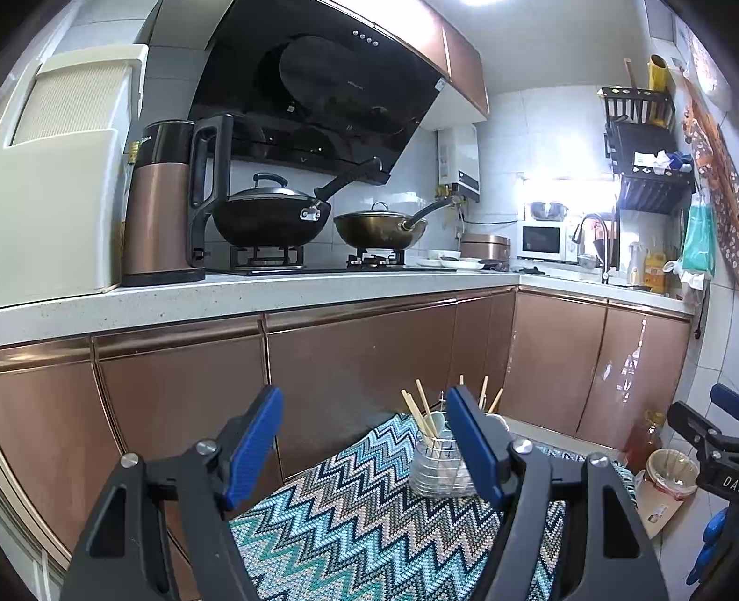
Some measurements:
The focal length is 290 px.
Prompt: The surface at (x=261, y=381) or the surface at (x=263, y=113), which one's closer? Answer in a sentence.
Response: The surface at (x=263, y=113) and the surface at (x=261, y=381) differ in depth, and the closer of them is the surface at (x=261, y=381).

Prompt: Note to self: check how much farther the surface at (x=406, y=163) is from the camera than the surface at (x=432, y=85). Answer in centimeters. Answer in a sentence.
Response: The depth of the surface at (x=406, y=163) exceeds that of the surface at (x=432, y=85) by 51.6 cm.

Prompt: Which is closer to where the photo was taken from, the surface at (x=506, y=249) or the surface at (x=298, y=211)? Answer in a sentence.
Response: Comparing how far the surface at (x=506, y=249) and the surface at (x=298, y=211) are from the camera, the nearer is the surface at (x=298, y=211).

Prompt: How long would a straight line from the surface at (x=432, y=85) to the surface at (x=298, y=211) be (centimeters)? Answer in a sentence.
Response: As the crow flies, the surface at (x=432, y=85) to the surface at (x=298, y=211) is 84.8 cm.

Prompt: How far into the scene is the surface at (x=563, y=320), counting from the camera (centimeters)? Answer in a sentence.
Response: From where the picture was taken, the surface at (x=563, y=320) is about 104.2 cm away.

